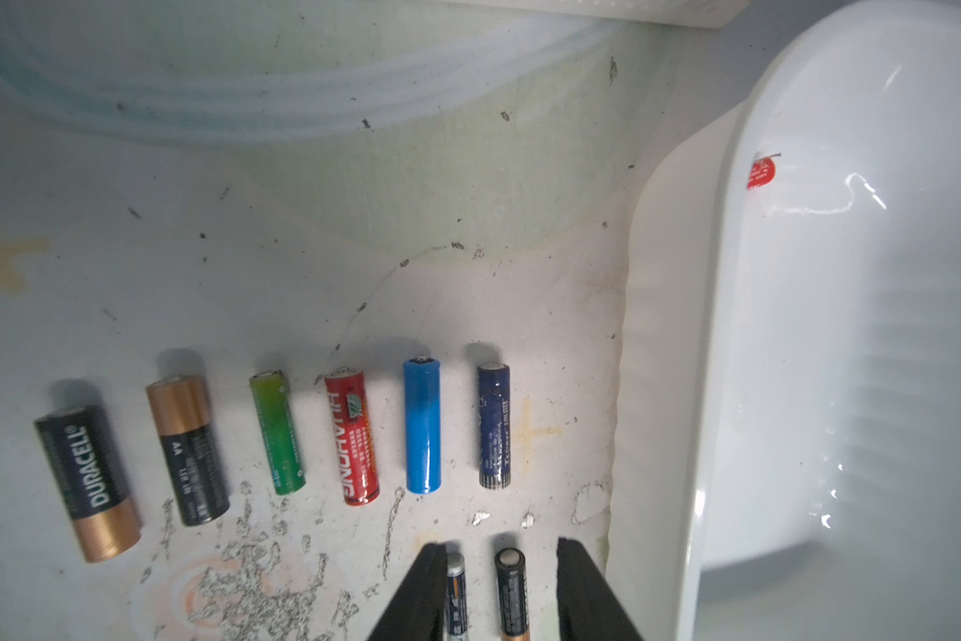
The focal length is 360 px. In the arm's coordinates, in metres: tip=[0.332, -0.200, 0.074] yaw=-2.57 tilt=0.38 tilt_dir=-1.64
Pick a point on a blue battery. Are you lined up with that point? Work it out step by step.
Blue battery: pixel (422, 370)
Spot straight below the gripper: (469, 440)
Gap right in the image ≈ -0.019 m
Gap up in the image ≈ 0.032 m
Image right, in the arm's axes = (cos(yaw), sin(yaw)) = (cos(-2.57), sin(-2.57)) = (-0.841, -0.541)
Image up, in the arm's axes = (-sin(yaw), cos(yaw)) = (0.541, -0.841)
Move = gap right · image right + gap up · image up = -0.019 · (-0.841, -0.541) + 0.032 · (0.541, -0.841) = (0.033, -0.017) m
New position = tip + move = (0.332, -0.200) + (0.033, -0.017) = (0.365, -0.217) m
Length of the move = √(0.033² + (-0.017)²) = 0.037 m
Lined up (within 0.02 m)? 0.037 ≥ 0.02, so no
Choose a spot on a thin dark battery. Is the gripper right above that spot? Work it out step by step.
Thin dark battery: pixel (510, 562)
Spot straight below the gripper: (469, 440)
Gap right in the image ≈ 0.016 m
Gap up in the image ≈ -0.052 m
Image right, in the arm's axes = (cos(yaw), sin(yaw)) = (cos(-2.57), sin(-2.57)) = (-0.841, -0.541)
Image up, in the arm's axes = (-sin(yaw), cos(yaw)) = (0.541, -0.841)
Move = gap right · image right + gap up · image up = 0.016 · (-0.841, -0.541) + (-0.052) · (0.541, -0.841) = (-0.042, 0.035) m
New position = tip + move = (0.332, -0.200) + (-0.042, 0.035) = (0.290, -0.165) m
Length of the move = √((-0.042)² + 0.035²) = 0.055 m
Lined up (within 0.02 m)? 0.055 ≥ 0.02, so no
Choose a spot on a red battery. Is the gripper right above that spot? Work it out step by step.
Red battery: pixel (347, 392)
Spot straight below the gripper: (469, 440)
Gap right in the image ≈ -0.045 m
Gap up in the image ≈ 0.026 m
Image right, in the arm's axes = (cos(yaw), sin(yaw)) = (cos(-2.57), sin(-2.57)) = (-0.841, -0.541)
Image up, in the arm's axes = (-sin(yaw), cos(yaw)) = (0.541, -0.841)
Move = gap right · image right + gap up · image up = -0.045 · (-0.841, -0.541) + 0.026 · (0.541, -0.841) = (0.052, 0.002) m
New position = tip + move = (0.332, -0.200) + (0.052, 0.002) = (0.384, -0.198) m
Length of the move = √(0.052² + 0.002²) = 0.052 m
Lined up (within 0.02 m)? 0.052 ≥ 0.02, so no
